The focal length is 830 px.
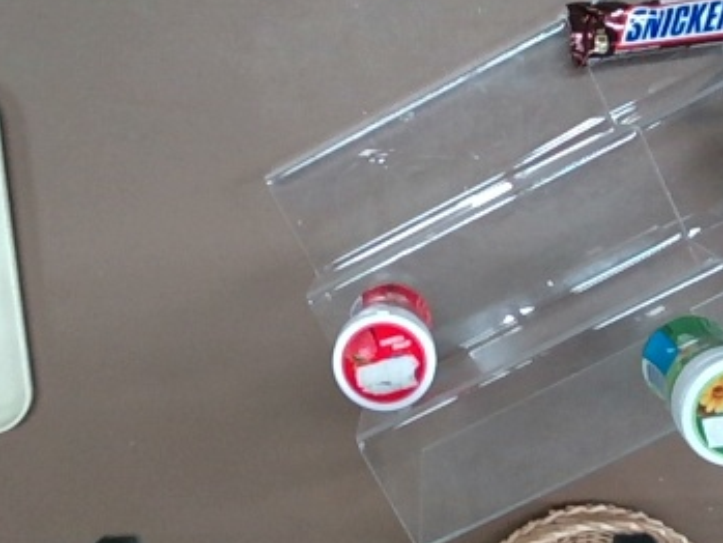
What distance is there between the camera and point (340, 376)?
0.411 metres

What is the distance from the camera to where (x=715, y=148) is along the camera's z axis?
1.784ft

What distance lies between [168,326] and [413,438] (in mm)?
192

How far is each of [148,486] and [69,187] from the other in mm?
226

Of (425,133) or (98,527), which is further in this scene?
(98,527)

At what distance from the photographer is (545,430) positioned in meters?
0.551

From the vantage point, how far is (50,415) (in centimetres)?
62.7

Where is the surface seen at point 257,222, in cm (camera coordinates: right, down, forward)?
(-7.2, -3.4, 58.3)

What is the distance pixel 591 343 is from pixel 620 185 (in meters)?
0.112

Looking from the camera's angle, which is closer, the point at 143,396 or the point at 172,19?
the point at 172,19

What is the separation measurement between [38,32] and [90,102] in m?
0.056

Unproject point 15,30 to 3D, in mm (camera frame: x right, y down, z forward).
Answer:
(-230, -162, 575)

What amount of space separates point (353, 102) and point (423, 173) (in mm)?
68

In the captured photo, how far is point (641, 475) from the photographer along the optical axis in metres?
0.597

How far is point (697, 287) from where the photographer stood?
1.544ft

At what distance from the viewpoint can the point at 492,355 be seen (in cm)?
57.1

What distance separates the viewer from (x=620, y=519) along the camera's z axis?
1.917ft

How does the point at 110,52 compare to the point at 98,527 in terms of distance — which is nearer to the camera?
the point at 110,52

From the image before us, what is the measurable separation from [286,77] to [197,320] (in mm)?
183

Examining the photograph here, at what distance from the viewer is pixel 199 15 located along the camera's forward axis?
1.839ft

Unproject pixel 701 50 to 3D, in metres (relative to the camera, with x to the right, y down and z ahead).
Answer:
(0.222, -0.144, 0.519)
